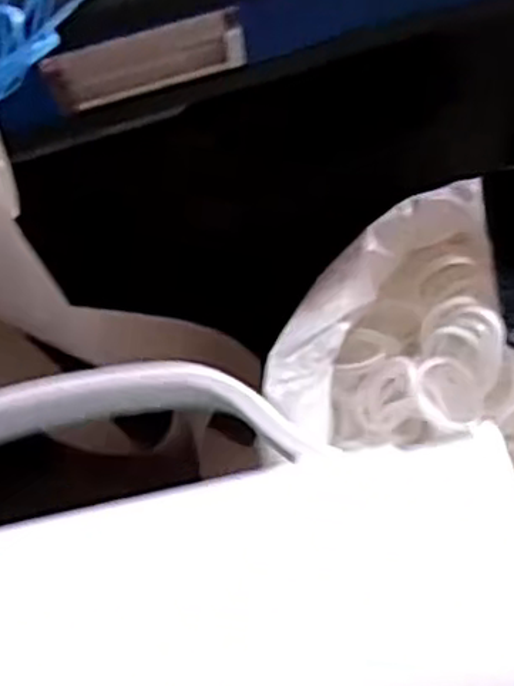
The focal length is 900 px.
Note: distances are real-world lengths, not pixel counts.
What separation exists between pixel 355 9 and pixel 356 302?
24.1 centimetres

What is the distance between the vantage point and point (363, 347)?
0.715 m

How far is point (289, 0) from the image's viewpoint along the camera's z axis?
48.9 cm

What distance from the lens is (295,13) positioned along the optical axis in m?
0.498

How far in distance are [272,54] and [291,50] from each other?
0.012 m

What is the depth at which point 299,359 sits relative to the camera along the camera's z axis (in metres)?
0.664

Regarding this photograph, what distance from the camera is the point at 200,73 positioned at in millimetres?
519

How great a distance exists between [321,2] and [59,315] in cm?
22.9

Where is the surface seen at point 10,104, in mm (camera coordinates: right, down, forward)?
(-129, -125, 487)

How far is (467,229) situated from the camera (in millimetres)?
736

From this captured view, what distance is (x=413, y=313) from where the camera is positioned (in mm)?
754

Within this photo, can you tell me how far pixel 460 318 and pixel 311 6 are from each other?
0.983 ft

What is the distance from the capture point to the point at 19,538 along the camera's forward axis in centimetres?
28.5

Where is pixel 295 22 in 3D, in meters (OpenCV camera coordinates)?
(0.022, -0.178, 0.504)

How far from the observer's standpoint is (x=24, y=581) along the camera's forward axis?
0.289m

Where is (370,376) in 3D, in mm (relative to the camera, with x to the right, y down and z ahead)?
(90, 27, 699)
